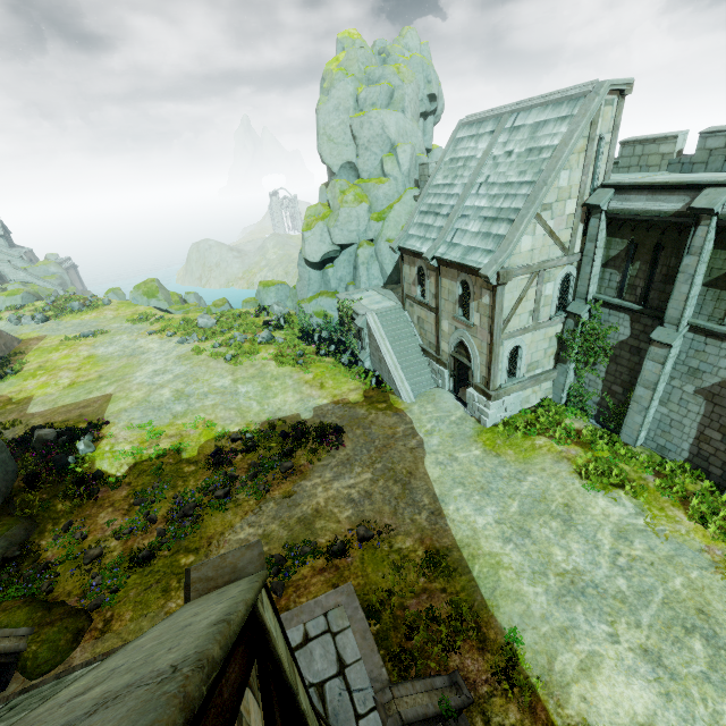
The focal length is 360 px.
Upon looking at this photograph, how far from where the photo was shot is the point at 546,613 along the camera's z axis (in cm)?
1038

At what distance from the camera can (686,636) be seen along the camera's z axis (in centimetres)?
927

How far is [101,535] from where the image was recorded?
1449cm

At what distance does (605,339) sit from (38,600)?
23700mm

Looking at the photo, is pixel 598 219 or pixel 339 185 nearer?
pixel 598 219

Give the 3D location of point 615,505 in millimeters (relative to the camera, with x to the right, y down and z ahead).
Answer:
(8952, 5049, 12875)

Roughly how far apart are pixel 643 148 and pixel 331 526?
20742 millimetres

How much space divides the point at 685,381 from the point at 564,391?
16.3 ft

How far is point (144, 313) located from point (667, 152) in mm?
40834

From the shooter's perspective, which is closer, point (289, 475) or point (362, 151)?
point (289, 475)

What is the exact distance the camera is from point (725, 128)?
43.8 feet

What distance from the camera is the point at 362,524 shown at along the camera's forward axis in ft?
45.1

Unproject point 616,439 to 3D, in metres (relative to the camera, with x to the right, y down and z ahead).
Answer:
(10.75, 3.25, 15.39)

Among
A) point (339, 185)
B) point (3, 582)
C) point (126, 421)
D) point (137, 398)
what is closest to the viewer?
point (3, 582)

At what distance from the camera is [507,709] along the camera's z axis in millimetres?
8664

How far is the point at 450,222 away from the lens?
17.6 metres

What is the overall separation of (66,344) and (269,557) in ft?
99.6

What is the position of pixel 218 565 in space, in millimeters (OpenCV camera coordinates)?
(-1612, 2257, 4047)

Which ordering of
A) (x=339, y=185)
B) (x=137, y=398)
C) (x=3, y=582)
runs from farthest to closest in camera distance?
(x=339, y=185) → (x=137, y=398) → (x=3, y=582)

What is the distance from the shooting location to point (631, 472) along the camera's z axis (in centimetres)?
1397

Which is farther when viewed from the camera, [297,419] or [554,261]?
[297,419]

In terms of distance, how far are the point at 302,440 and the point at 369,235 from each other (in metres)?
16.5

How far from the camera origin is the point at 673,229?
41.6 feet
